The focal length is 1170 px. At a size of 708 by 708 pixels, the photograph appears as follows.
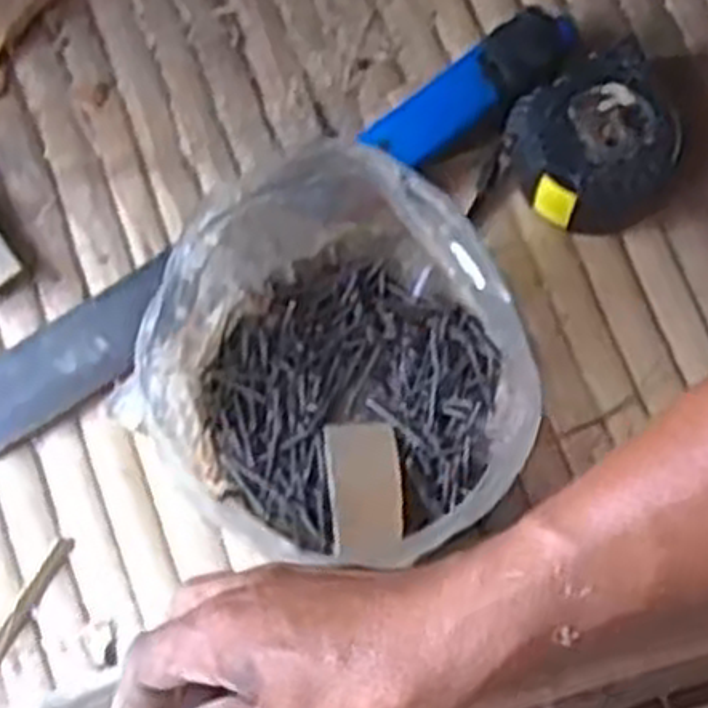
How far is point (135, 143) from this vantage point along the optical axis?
628 millimetres

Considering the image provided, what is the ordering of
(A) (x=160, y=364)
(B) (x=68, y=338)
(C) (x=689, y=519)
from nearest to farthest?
(C) (x=689, y=519) → (A) (x=160, y=364) → (B) (x=68, y=338)

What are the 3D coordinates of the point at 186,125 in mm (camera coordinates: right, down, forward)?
(-85, -116, 626)

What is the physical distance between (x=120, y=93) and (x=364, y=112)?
0.128 m

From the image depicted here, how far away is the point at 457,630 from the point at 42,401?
30.6 centimetres

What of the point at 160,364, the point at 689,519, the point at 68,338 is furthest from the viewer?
the point at 68,338

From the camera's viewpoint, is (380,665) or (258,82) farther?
(258,82)

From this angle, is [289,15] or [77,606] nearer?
[77,606]

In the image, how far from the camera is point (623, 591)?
0.319 metres

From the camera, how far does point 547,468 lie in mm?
563

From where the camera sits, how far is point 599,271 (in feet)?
1.947

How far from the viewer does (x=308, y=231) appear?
21.44 inches

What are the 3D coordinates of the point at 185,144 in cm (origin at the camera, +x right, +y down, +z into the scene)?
(-8.6, -10.6, 62.4)

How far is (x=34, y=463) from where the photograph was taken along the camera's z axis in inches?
22.62

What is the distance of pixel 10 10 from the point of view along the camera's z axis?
25.36 inches

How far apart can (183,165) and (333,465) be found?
18.7 centimetres

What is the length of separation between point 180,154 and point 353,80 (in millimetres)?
98

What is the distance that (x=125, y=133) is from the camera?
2.064 feet

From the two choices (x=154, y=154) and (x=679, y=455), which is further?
(x=154, y=154)

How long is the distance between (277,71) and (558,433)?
24.2 centimetres

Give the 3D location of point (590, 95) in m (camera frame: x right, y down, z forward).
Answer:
(0.115, -0.124, 0.579)

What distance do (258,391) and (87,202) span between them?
0.143 metres

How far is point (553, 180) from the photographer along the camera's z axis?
22.31 inches
